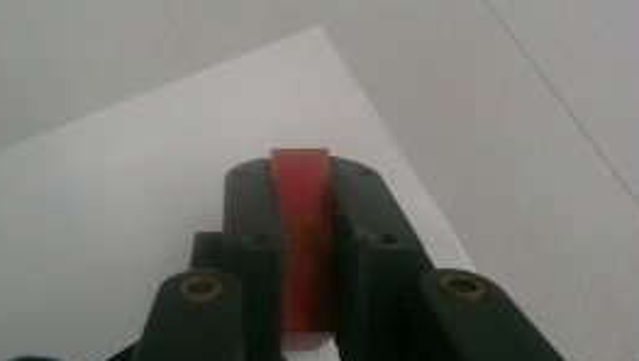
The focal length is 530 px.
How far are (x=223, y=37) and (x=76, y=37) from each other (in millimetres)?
42

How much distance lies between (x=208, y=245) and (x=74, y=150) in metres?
0.07

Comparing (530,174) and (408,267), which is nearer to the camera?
(408,267)

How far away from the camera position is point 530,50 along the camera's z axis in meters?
0.17

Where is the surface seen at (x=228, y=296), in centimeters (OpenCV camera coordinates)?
(-1.2, 1.5, 6.9)

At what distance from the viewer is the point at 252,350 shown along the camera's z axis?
7.9 cm

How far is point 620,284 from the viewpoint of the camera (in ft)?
0.47

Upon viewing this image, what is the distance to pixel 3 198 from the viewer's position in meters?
0.12

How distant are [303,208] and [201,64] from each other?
7.0cm

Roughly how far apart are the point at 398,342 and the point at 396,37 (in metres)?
0.10

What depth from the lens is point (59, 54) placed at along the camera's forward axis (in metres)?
0.14

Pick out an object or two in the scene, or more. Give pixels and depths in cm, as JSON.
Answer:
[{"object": "sheet", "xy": [37, 250], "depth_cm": 12.2}, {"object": "small red block", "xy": [301, 237], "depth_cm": 9.6}]

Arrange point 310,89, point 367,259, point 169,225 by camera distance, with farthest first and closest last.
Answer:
point 310,89, point 169,225, point 367,259

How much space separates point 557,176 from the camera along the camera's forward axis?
0.15 meters

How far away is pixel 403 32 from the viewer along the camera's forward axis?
16.2 centimetres

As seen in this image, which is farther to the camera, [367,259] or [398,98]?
[398,98]

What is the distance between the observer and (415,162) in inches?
5.76

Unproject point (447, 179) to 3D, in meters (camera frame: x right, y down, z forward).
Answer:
(0.033, 0.000, 0.146)
